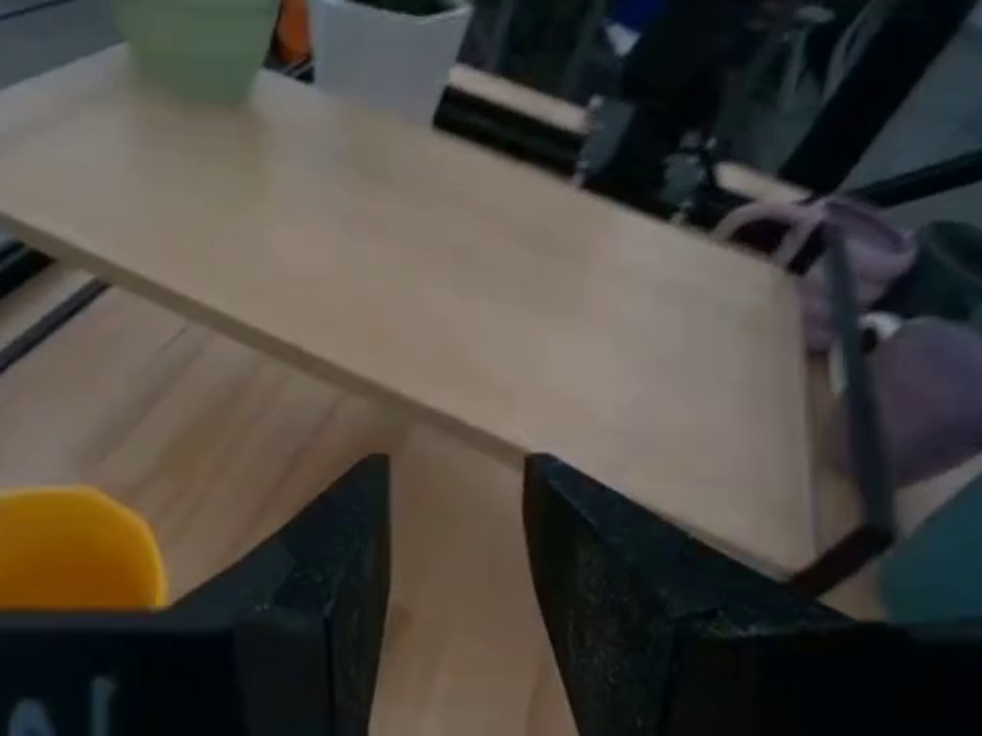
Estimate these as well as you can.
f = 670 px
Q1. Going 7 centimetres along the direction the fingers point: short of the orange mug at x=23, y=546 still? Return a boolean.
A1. True

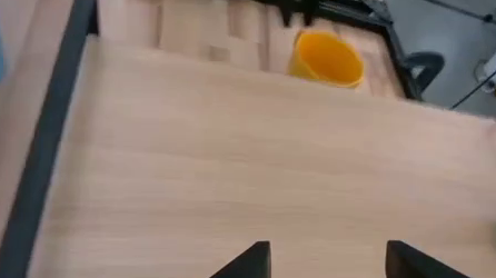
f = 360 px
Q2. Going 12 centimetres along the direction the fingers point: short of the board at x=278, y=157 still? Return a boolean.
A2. True

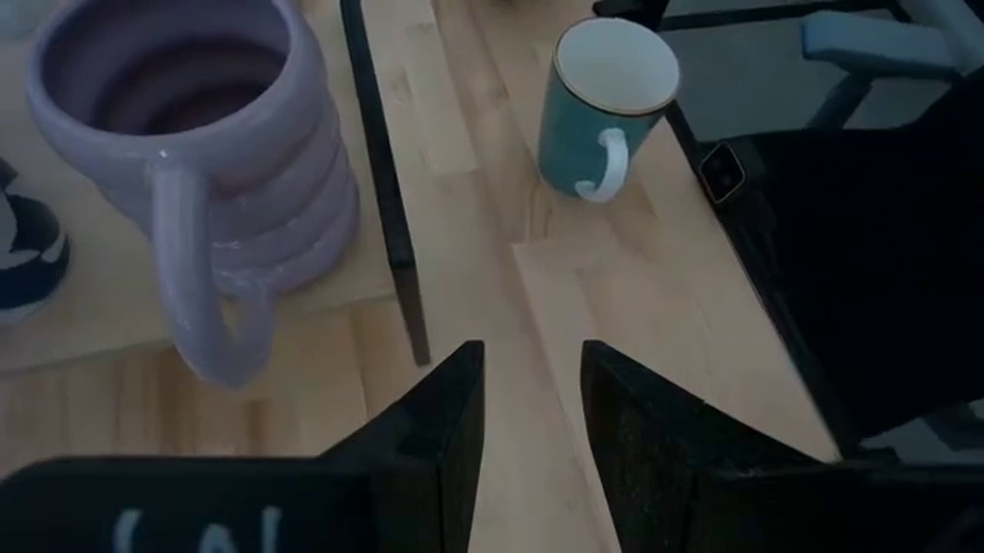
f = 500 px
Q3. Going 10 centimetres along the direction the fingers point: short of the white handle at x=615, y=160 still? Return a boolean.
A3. True

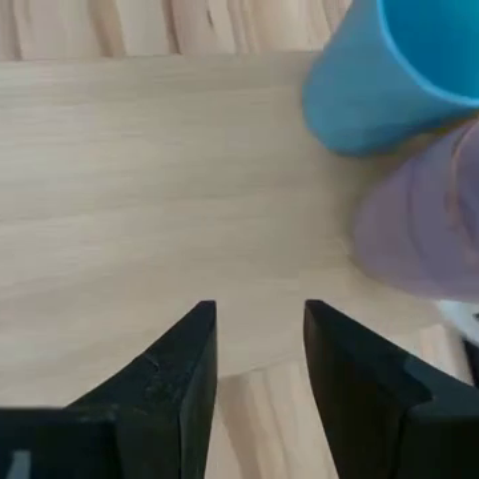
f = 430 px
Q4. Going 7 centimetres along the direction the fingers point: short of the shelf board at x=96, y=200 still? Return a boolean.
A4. True

